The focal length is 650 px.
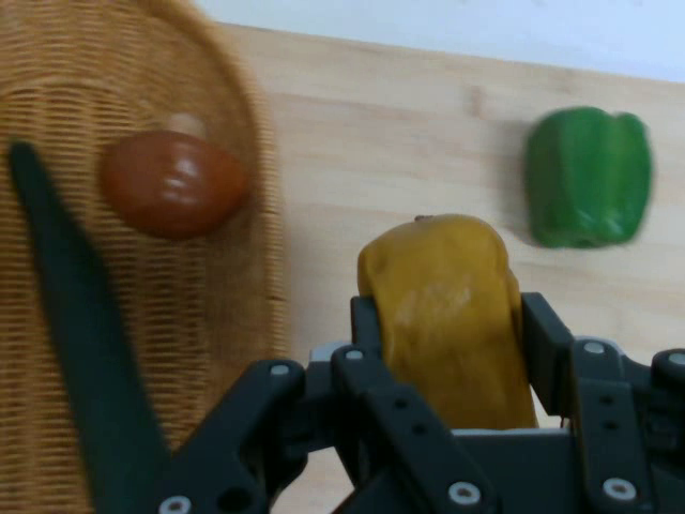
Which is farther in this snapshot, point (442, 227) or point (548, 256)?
point (548, 256)

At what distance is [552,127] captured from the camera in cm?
38.1

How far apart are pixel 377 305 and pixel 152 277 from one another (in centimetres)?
24.0

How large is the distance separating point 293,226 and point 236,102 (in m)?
0.087

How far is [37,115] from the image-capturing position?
0.405m

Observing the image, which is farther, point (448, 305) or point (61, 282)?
point (61, 282)

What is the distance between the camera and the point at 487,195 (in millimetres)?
425

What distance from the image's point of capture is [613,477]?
0.095m

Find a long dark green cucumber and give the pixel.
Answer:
(79, 344)

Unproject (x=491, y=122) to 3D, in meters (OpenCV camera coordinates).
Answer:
(0.100, -0.090, 0.437)

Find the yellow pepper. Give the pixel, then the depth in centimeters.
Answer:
(456,316), 17.9 centimeters

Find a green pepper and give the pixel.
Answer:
(589, 177)

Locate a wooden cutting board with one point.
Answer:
(429, 130)

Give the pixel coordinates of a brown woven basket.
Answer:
(242, 161)

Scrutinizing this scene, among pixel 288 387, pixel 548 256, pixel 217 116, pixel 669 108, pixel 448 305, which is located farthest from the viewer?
pixel 669 108

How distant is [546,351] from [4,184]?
0.352 m

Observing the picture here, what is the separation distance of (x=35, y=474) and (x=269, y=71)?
0.281 meters

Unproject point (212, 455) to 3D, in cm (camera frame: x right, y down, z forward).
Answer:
(-2.2, 3.4, 11.1)

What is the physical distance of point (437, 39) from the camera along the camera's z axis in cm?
45.1

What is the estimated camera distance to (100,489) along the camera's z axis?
292 millimetres

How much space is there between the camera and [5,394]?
14.51 inches

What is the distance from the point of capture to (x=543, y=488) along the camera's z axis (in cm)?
10.4
